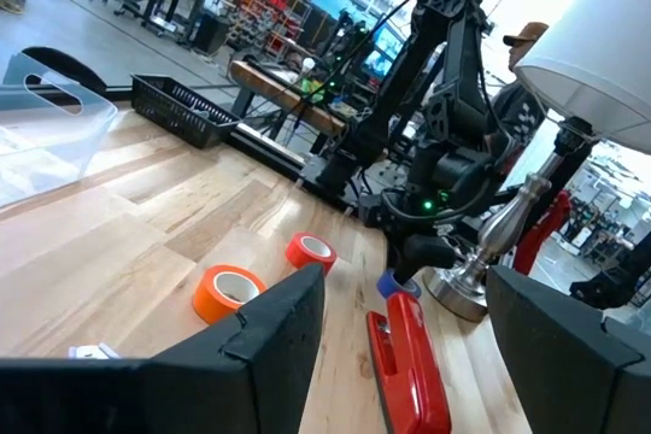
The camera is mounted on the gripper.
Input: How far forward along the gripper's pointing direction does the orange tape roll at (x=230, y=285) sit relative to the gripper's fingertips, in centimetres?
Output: 22.5 centimetres
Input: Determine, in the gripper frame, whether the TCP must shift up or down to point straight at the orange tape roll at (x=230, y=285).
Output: down
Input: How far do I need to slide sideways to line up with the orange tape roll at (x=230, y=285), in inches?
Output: 5.6 inches left
